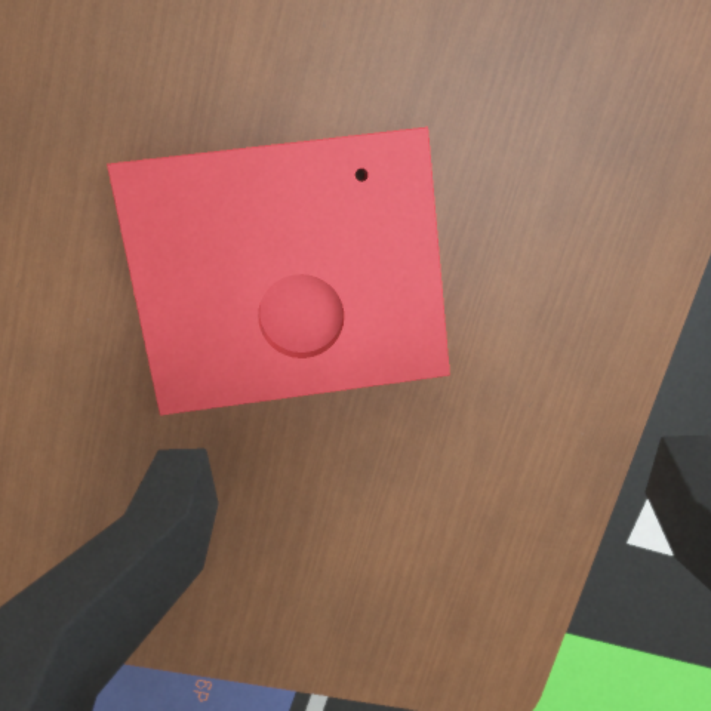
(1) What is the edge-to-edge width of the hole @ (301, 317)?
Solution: 31mm
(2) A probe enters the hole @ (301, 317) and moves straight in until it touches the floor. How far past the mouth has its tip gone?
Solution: 9mm
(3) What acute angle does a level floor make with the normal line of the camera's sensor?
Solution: 75 degrees
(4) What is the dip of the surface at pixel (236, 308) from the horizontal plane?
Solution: 0 degrees
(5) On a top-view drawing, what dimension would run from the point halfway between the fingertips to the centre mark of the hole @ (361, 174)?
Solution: 55mm
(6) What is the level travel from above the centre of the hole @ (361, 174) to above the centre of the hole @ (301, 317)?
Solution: 55mm
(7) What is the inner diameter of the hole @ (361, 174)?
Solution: 5mm
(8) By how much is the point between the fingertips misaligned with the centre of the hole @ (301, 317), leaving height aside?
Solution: 27mm
